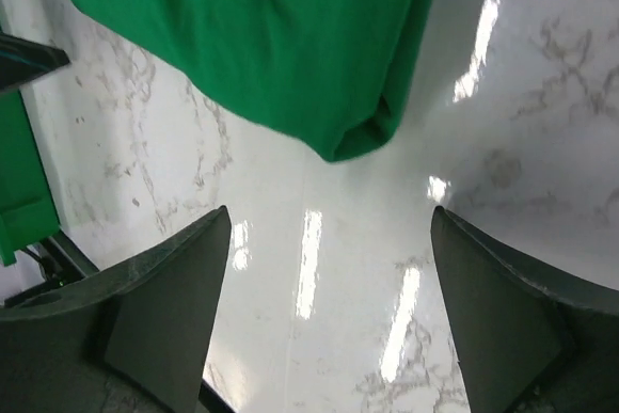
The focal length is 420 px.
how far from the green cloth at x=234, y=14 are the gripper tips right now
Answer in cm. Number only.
8.6

